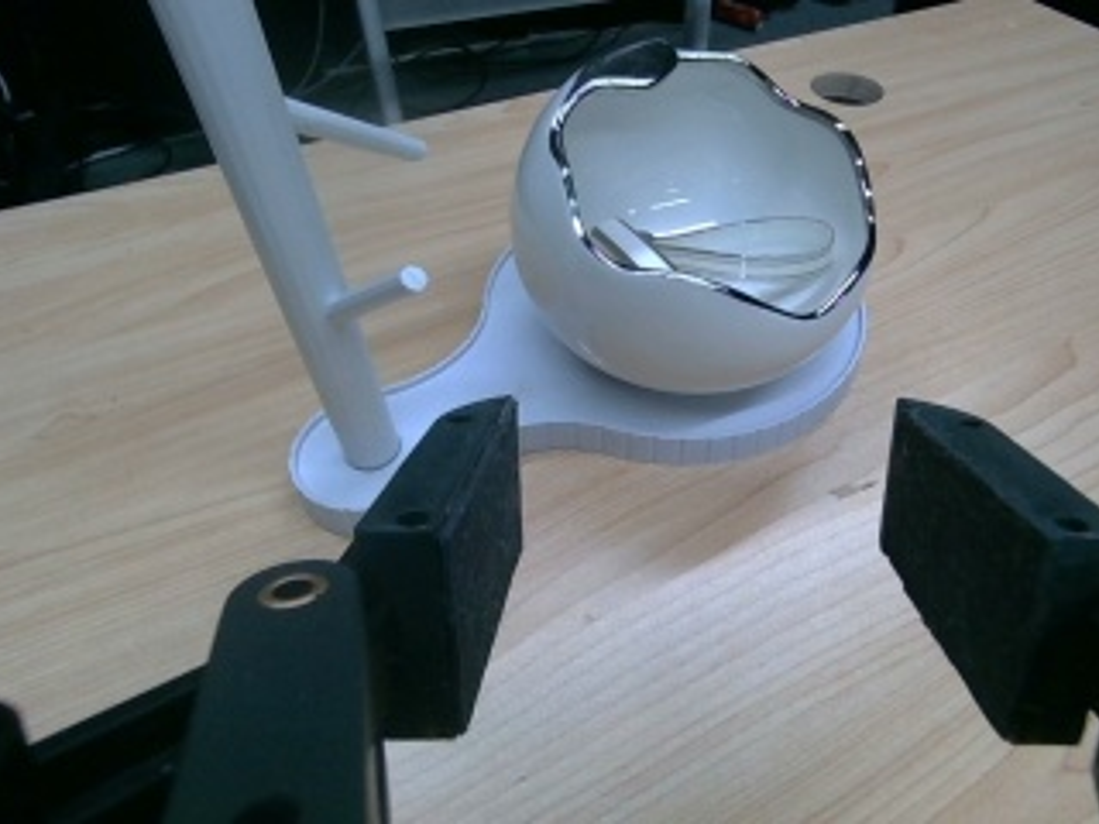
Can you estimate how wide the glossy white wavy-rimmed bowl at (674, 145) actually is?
12.4 cm or so.
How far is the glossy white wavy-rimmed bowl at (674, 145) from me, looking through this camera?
About 30.3 cm.
